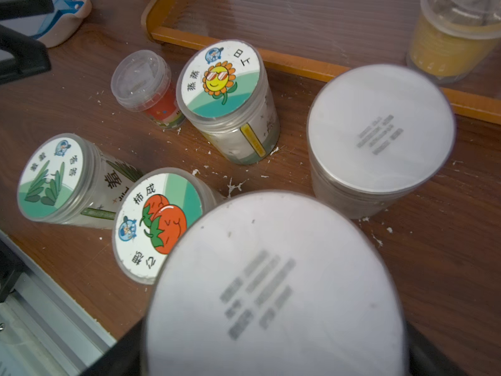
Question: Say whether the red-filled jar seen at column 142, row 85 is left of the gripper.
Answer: Yep.

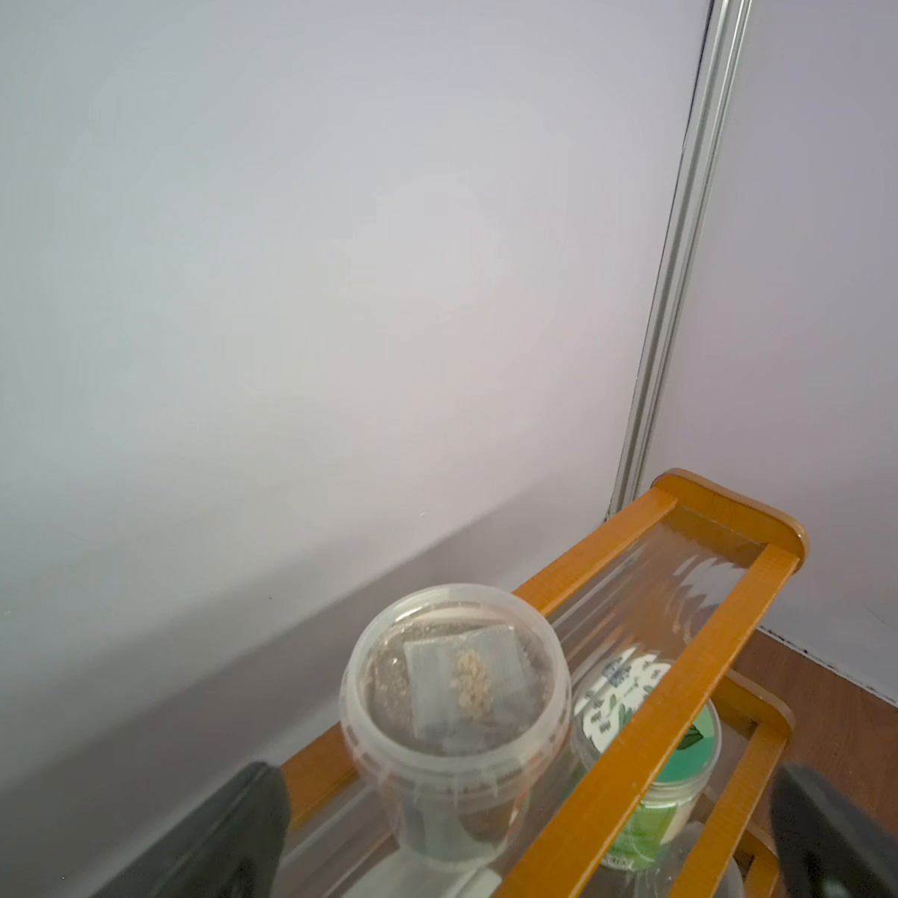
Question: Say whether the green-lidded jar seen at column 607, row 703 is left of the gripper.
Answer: Nope.

